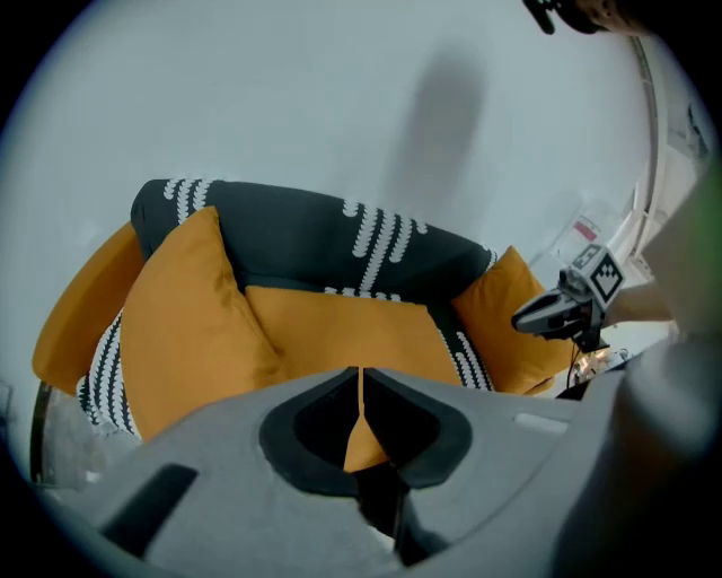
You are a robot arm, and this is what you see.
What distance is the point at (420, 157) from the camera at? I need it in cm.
43.7 cm.
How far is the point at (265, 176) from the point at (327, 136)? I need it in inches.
8.6 in.
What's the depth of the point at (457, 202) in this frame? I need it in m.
0.556 m.
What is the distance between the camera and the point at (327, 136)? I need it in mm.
372 mm.
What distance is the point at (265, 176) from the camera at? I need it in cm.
42.1 cm.
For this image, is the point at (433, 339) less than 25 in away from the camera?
Yep.
